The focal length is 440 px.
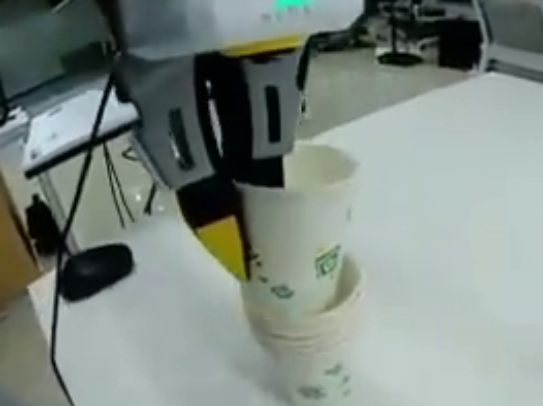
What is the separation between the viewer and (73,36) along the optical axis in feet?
17.00

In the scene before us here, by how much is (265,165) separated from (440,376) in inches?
8.59

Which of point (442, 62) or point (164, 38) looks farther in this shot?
point (442, 62)

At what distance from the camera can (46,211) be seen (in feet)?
6.30

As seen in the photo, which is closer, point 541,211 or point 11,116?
point 541,211

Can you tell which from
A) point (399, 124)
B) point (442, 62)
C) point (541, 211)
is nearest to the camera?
point (541, 211)

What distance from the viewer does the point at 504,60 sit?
1.65 m

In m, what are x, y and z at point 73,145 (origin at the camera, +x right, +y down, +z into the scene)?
(-0.247, -0.076, 0.500)

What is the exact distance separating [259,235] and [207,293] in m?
0.24

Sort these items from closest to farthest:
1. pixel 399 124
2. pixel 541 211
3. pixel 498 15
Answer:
1. pixel 541 211
2. pixel 399 124
3. pixel 498 15

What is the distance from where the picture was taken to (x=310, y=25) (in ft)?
0.38

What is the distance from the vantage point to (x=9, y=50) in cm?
473.9

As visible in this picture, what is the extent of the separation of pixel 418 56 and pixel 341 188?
4177 millimetres

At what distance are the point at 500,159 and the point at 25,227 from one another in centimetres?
201.8

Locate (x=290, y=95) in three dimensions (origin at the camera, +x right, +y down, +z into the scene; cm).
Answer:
(0.8, -4.9, 19.5)

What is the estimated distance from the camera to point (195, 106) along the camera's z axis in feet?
0.59

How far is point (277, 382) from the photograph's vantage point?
32.0 cm

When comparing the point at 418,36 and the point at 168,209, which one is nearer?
the point at 168,209

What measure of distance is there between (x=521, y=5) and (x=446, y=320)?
1.71 metres

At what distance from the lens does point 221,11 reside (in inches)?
4.13

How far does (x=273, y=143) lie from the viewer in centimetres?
20.3

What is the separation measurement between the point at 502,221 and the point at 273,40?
1.424 feet

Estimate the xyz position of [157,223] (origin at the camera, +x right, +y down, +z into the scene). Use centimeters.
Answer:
(-15.4, 2.6, 57.3)
